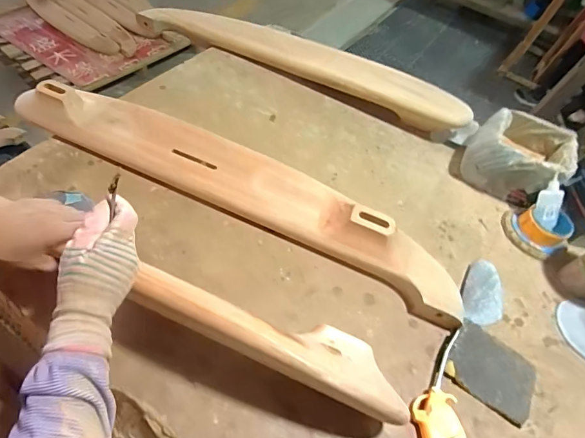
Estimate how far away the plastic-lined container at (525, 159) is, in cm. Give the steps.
Endpoints: (459, 162), (577, 162)
True span ≈ 24.2 cm
Span in pixels = 577 - 459 = 118 px
Focal length ≈ 380 px
Distance from the camera = focal length * true span / span in pixels = 380 * 24.2 / 118 = 77.9 cm
